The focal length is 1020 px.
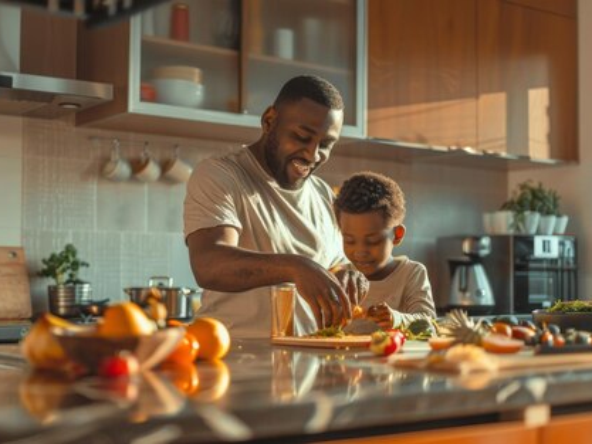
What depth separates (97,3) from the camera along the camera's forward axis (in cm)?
159

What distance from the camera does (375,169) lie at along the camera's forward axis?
473 centimetres

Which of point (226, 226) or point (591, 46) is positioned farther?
point (591, 46)

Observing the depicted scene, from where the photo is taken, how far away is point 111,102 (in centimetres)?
362

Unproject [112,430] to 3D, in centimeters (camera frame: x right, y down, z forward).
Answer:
(-16, 19, 90)

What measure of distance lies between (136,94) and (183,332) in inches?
90.3

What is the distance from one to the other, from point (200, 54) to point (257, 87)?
0.87ft

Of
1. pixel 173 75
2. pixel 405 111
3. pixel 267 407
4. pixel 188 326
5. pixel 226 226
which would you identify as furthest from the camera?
pixel 405 111

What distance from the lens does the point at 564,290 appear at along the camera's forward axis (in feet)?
15.6

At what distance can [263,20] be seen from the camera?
401 centimetres

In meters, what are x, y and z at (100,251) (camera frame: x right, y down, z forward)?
(-0.75, 0.11, 3.89)

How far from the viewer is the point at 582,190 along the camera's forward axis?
4975 mm

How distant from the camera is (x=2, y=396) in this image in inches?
42.3

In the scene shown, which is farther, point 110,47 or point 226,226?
point 110,47

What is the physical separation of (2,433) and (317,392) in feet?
1.32

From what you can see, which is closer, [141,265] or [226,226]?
[226,226]

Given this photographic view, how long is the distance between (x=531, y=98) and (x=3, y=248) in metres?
2.60

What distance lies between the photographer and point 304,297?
73.8 inches

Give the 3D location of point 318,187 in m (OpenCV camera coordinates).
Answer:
(0.06, -0.09, 2.60)

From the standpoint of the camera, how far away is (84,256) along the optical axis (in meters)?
3.85

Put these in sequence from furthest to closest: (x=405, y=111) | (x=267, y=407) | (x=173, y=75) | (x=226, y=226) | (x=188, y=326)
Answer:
(x=405, y=111), (x=173, y=75), (x=226, y=226), (x=188, y=326), (x=267, y=407)

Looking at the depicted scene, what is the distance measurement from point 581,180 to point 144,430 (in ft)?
14.3

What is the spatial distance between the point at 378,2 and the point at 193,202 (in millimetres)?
2342
